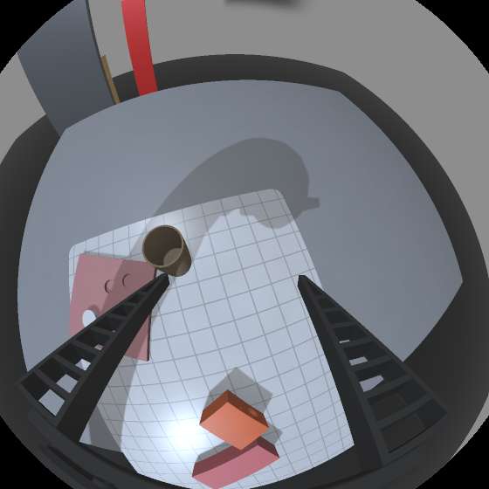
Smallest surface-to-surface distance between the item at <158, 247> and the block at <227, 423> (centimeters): 16
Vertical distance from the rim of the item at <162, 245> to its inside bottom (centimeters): 6
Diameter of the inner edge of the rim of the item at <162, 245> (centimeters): 4
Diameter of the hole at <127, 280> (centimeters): 2
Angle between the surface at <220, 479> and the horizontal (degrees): 0
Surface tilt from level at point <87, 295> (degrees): 0
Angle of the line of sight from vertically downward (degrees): 22
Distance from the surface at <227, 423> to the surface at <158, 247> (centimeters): 22
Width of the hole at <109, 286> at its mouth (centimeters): 2
